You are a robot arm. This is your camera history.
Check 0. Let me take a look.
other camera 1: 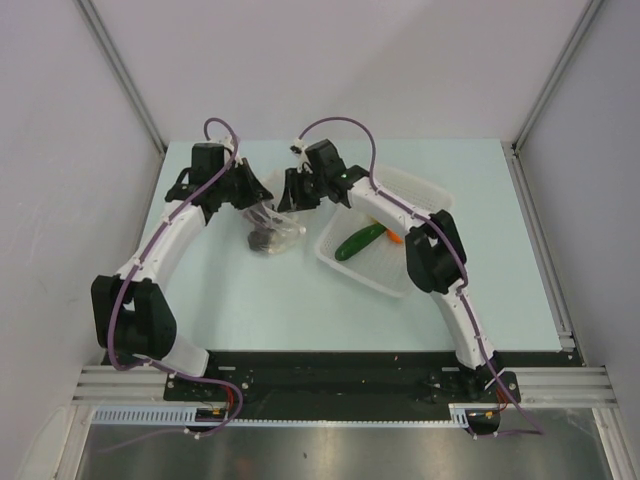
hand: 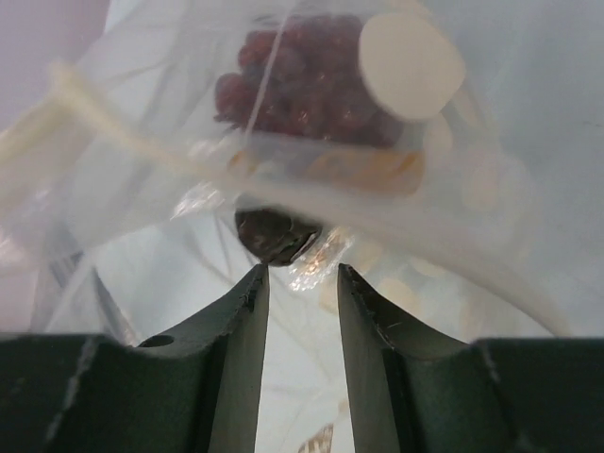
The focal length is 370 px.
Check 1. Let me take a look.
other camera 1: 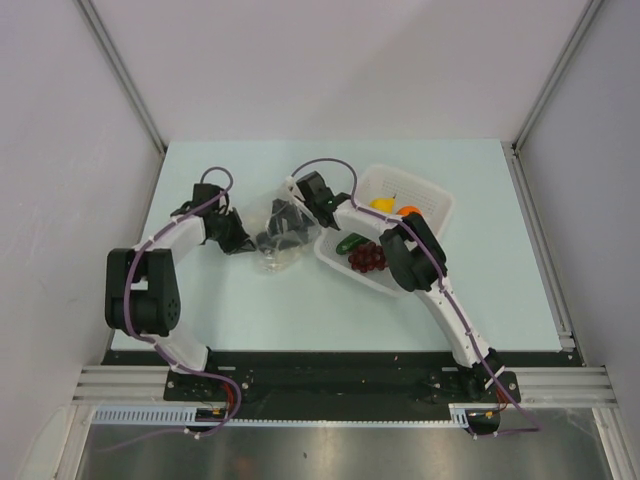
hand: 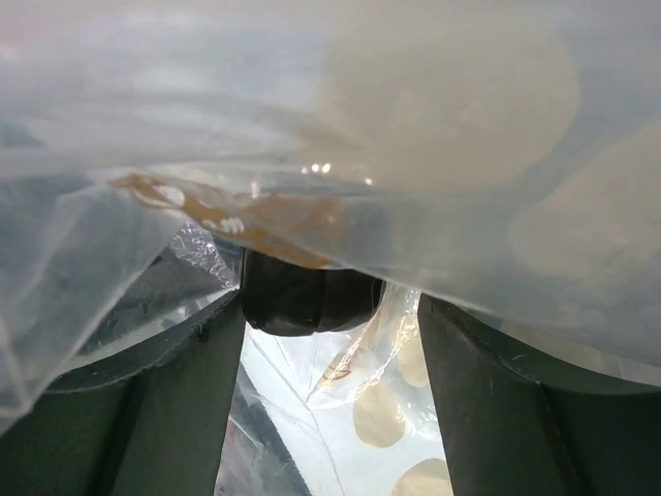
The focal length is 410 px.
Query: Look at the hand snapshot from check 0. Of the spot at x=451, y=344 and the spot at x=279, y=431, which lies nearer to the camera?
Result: the spot at x=451, y=344
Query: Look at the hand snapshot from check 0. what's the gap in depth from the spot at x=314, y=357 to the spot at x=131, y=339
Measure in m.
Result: 0.166 metres
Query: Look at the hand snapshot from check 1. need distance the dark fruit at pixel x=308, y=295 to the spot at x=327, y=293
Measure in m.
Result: 0.006 metres
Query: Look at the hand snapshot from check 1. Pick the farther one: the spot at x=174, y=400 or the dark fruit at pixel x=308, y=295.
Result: the dark fruit at pixel x=308, y=295
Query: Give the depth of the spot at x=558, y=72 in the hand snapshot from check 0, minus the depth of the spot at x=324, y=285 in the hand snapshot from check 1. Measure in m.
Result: 0.053 metres
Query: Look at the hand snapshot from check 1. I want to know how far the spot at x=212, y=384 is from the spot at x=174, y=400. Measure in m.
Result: 0.025 metres
